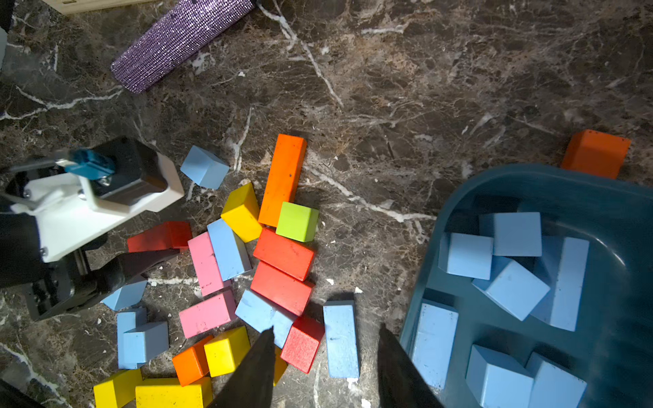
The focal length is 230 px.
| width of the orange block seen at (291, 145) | 0.031m. |
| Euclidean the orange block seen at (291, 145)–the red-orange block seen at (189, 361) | 0.229m. |
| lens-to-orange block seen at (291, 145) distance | 0.234m. |
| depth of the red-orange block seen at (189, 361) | 0.230m. |
